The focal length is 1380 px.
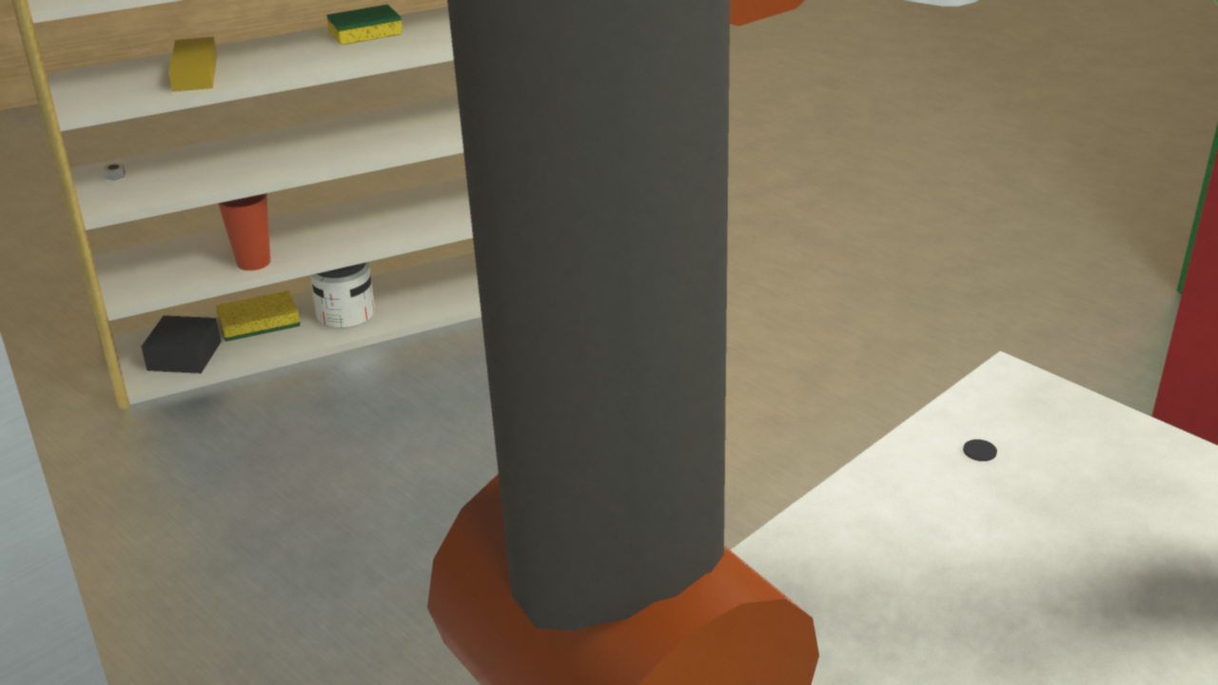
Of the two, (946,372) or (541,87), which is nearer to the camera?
(541,87)

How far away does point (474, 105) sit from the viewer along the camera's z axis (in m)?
0.300

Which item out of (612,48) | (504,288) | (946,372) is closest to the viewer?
(612,48)

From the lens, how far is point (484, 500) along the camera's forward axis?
413 mm

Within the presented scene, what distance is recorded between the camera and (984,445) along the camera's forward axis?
30.20 inches

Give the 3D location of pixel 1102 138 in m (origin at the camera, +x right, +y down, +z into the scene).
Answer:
(0.943, -0.390, 2.641)

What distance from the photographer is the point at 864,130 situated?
2.687m

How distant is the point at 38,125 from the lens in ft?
9.095

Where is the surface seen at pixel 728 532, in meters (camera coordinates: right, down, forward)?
(0.148, 0.235, 1.708)

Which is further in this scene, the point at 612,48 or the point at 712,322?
the point at 712,322

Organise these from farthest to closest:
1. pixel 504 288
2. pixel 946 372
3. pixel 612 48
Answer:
pixel 946 372 > pixel 504 288 > pixel 612 48

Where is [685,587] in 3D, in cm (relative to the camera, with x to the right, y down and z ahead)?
(2.1, 6.6, 37.1)

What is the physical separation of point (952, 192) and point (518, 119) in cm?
227.1

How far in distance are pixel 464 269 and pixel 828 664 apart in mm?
1655

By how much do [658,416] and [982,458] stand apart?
0.468m

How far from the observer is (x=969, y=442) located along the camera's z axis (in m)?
0.769

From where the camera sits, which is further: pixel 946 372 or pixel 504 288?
pixel 946 372

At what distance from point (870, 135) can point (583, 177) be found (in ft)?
8.054

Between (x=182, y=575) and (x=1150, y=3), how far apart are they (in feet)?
8.638

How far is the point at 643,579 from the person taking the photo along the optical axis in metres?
0.362

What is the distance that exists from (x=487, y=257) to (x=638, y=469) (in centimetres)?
6.5

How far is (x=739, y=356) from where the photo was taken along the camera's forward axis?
203.4 cm

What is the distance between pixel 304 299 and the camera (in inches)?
85.23
